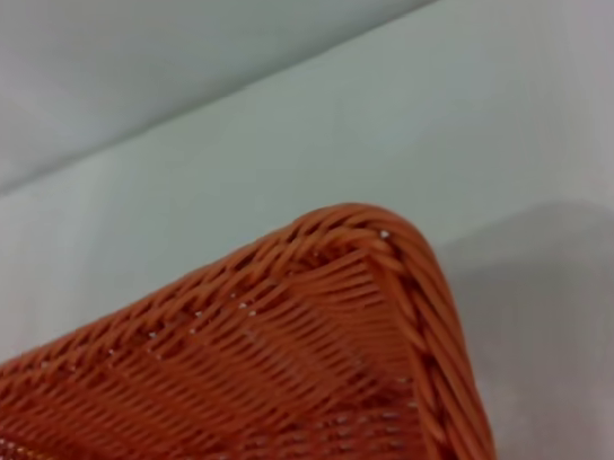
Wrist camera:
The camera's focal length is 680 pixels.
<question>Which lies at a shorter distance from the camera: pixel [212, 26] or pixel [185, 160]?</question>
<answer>Pixel [212, 26].</answer>
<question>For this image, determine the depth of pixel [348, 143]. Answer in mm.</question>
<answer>About 399 millimeters.</answer>
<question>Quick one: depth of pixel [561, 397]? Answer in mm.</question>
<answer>About 269 millimeters.</answer>
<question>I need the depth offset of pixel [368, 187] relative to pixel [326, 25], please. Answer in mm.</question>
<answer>About -58 millimeters.</answer>
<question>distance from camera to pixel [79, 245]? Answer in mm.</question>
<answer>About 567 millimeters.</answer>
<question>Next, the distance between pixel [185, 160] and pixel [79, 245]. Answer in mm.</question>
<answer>About 130 millimeters.</answer>
